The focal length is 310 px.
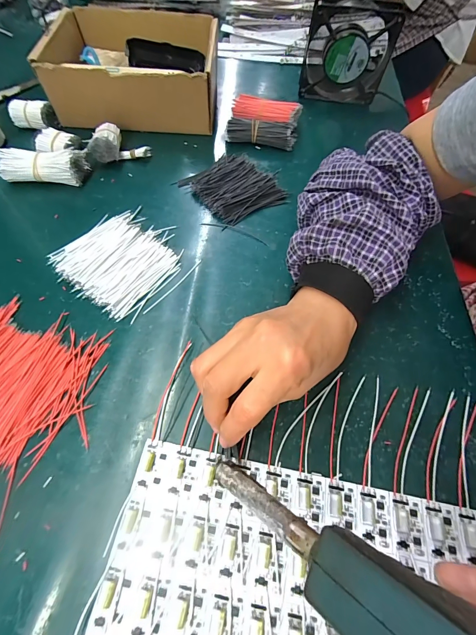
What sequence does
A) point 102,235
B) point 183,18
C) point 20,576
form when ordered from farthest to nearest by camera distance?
1. point 183,18
2. point 102,235
3. point 20,576

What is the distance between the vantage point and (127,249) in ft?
1.035

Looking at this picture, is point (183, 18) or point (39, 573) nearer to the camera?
point (39, 573)

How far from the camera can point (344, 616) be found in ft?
0.402

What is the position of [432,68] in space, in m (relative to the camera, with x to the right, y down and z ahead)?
(0.548, -0.708, 0.815)

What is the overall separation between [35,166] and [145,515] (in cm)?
37.0

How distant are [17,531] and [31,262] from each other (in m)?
0.226

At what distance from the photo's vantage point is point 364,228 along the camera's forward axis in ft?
0.832

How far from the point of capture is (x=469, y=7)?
686 mm

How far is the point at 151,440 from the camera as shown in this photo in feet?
0.809

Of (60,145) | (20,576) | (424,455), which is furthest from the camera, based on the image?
(60,145)

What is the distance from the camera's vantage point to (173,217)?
35.1cm

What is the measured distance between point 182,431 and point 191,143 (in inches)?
14.39

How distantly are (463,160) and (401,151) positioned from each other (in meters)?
0.051

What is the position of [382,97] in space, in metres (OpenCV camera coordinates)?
(0.220, -0.340, 0.445)

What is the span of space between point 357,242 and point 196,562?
0.254 meters

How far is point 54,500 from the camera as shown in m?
0.226

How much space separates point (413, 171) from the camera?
275mm

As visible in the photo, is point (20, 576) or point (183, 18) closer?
point (20, 576)

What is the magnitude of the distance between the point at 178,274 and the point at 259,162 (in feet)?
0.639

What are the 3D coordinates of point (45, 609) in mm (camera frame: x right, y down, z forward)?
(-114, 170, 203)

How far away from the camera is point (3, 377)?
25.2 centimetres
